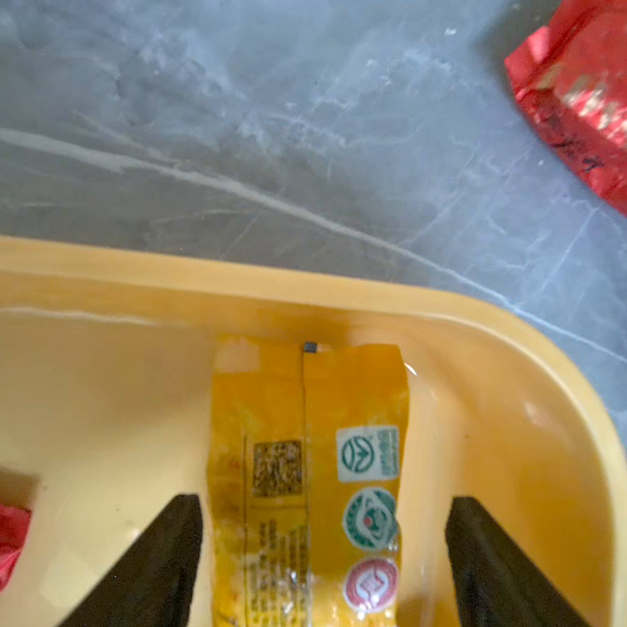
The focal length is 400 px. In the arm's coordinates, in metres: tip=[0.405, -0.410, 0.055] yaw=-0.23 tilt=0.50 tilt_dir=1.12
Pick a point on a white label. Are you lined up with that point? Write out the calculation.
White label: at (368, 449)
Going straight down, the gripper lands at: (316, 514)
Offset right in the picture ≈ 0.013 m
Offset up in the picture ≈ 0.013 m
Picture right, in the arm's axes = (cos(yaw), sin(yaw)) = (cos(-0.23), sin(-0.23)) = (0.974, -0.228)
Picture up, in the arm's axes = (-sin(yaw), cos(yaw)) = (0.228, 0.974)
Move = offset right * picture right + offset up * picture up = 0.013 * (0.974, -0.228) + 0.013 * (0.228, 0.974) = (0.016, 0.010) m
Goal = tip + move = (0.405, -0.410) + (0.016, 0.010) = (0.421, -0.400) m
Distance to move = sqrt(0.016^2 + 0.010^2) = 0.019 m
Lined up (within 0.02 m)? 0.019 < 0.02, so yes
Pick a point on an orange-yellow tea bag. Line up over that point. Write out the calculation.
Orange-yellow tea bag: at (309, 412)
Going straight down, the gripper lands at: (316, 514)
Offset right in the picture ≈ -0.001 m
Offset up in the picture ≈ 0.022 m
Picture right, in the arm's axes = (cos(yaw), sin(yaw)) = (cos(-0.23), sin(-0.23)) = (0.974, -0.228)
Picture up, in the arm's axes = (-sin(yaw), cos(yaw)) = (0.228, 0.974)
Move = offset right * picture right + offset up * picture up = -0.001 * (0.974, -0.228) + 0.022 * (0.228, 0.974) = (0.004, 0.022) m
Goal = tip + move = (0.405, -0.410) + (0.004, 0.022) = (0.409, -0.388) m
Distance to move = sqrt(0.004^2 + 0.022^2) = 0.022 m
Lined up to begin with (within 0.02 m)? 0.022 >= 0.02, so no
